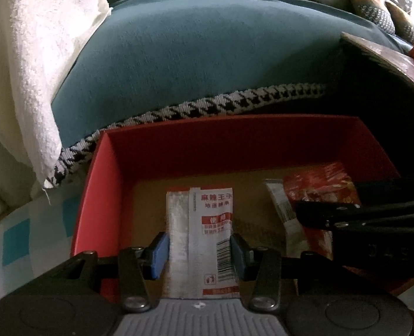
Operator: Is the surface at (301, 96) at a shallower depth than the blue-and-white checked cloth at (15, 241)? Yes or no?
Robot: No.
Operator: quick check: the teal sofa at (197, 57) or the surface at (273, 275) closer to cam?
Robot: surface at (273, 275)
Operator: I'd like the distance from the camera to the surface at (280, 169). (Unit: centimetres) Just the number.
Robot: 24.0
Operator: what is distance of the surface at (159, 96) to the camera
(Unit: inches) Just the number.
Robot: 8.0
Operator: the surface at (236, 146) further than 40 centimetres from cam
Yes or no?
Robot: No.
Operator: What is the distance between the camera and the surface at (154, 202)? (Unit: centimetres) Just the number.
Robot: 21.3
